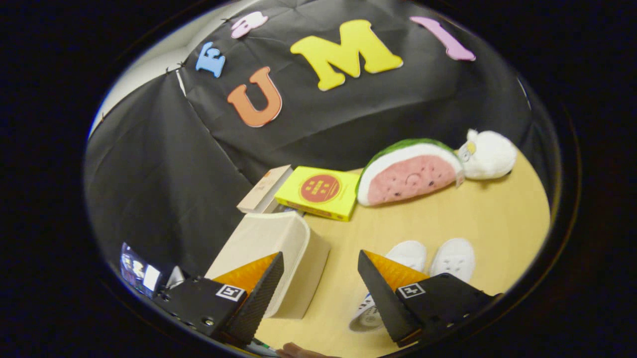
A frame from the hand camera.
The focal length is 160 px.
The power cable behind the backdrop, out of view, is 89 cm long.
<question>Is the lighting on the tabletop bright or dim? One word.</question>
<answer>Bright</answer>
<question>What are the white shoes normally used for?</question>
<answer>Wearing on the feet</answer>
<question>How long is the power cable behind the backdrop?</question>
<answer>89 cm</answer>
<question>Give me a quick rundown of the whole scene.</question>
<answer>A two-jaw gripper with orange and black fingers is over a light wood-look table, seen through a fisheye lens. On the table are a pale bin-like container, a yellow box, a watermelon-slice plush, a white plush and a pair of white shoes. Behind it hangs black fabric with colorful letters on it.</answer>
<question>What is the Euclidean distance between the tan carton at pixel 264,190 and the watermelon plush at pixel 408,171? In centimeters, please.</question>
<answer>48.0 centimeters</answer>
